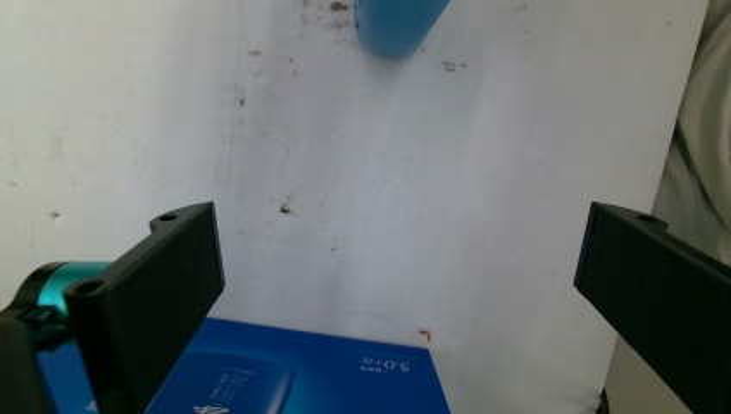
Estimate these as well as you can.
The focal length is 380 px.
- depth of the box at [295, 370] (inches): 8.7
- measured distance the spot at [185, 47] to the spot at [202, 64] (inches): 0.6
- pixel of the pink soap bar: Pink soap bar not visible.
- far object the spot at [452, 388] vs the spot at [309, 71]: spot at [452, 388]
